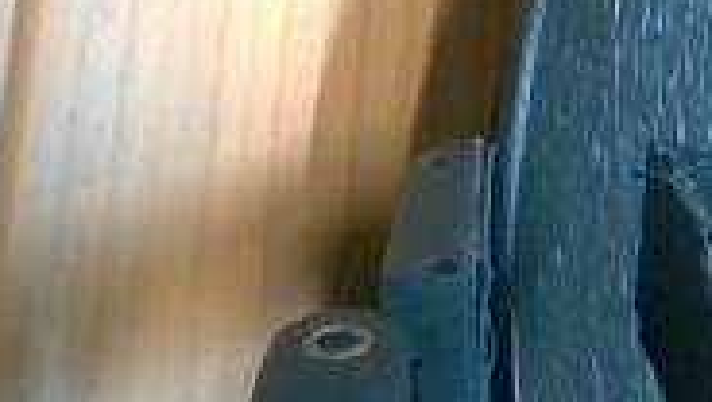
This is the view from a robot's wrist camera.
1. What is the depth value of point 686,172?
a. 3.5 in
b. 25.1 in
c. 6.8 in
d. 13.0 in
a
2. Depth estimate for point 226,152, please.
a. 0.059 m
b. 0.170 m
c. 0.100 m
c
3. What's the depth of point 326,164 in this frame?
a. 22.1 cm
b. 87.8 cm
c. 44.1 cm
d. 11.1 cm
d
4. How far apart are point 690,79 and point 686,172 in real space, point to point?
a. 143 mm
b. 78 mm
b
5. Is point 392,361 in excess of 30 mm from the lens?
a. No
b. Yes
b
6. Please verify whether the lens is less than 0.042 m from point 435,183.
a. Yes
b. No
b
